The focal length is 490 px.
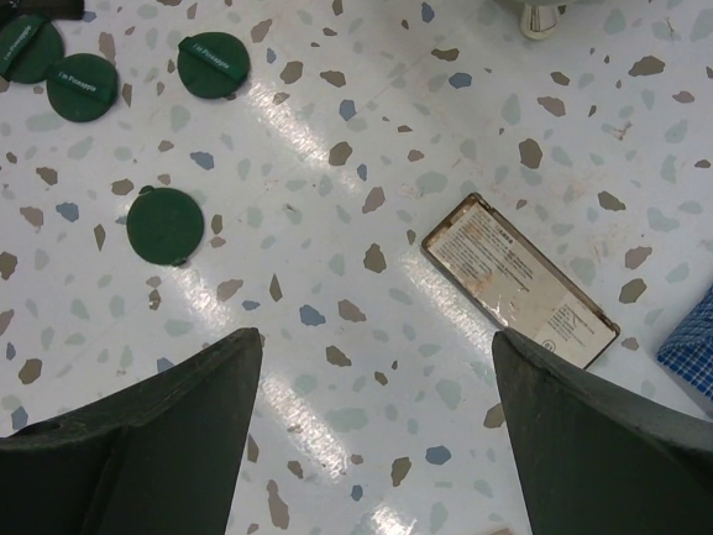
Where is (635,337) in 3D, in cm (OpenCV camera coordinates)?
(18.0, 4.5, 30.2)

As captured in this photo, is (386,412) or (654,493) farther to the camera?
(386,412)

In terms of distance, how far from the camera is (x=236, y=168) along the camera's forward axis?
0.346 metres

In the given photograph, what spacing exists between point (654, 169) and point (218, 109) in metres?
0.305

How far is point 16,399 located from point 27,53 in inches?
9.77

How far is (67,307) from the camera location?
343mm

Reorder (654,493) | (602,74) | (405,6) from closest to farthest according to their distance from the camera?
1. (654,493)
2. (602,74)
3. (405,6)

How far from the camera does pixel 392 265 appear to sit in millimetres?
325

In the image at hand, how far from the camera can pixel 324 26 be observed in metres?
0.356

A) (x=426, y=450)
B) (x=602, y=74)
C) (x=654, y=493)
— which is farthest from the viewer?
(x=602, y=74)

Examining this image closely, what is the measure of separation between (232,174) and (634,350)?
0.293m

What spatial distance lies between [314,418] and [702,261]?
274 millimetres

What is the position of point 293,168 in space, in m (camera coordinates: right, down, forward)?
(-0.043, -0.068, 0.342)

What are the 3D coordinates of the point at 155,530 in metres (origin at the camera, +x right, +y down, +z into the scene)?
(-0.034, 0.045, 0.082)

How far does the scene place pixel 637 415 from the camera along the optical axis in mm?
77

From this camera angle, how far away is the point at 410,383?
31.2cm

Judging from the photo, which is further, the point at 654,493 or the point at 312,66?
the point at 312,66

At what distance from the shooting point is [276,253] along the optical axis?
0.334m

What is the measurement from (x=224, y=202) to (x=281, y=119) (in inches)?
2.79

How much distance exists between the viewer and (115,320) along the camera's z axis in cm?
33.8

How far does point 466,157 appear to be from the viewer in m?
0.331

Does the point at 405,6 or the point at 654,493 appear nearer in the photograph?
the point at 654,493

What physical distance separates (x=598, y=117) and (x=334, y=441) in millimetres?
281
